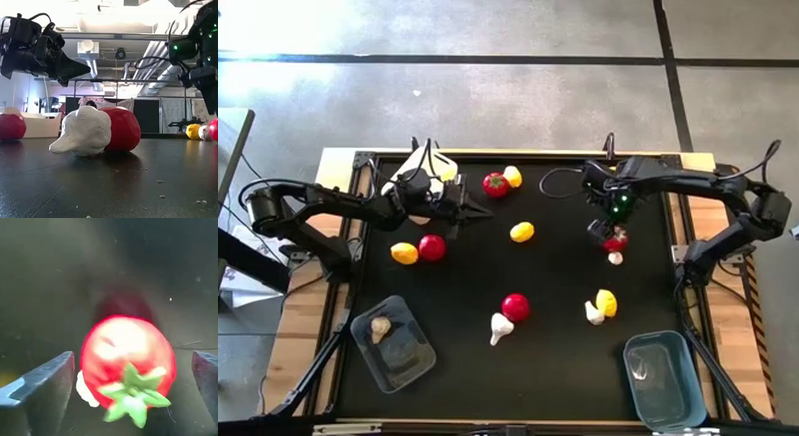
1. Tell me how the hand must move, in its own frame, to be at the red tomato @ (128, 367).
0.4 cm left; 1.0 cm down; 0.8 cm forward
